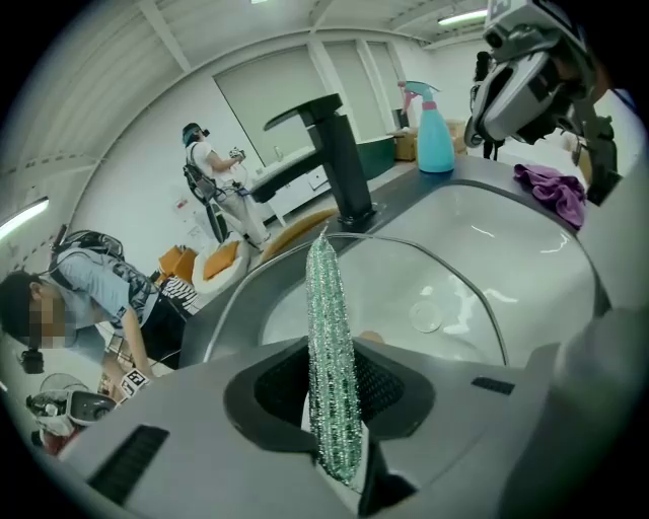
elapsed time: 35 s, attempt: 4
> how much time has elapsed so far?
35 seconds have elapsed so far.
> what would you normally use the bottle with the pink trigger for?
it's normally used for spraying liquid, like a cleaner, onto surfaces.
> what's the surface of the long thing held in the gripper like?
it's sparkly and bumpy, with shiny silvery-green strands running along it.
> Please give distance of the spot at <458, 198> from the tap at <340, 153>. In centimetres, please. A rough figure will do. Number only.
23
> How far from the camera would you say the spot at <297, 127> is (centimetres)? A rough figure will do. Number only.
198
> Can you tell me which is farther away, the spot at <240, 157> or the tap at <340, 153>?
spot at <240, 157>
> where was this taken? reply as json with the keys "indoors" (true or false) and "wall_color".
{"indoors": true, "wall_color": "white"}
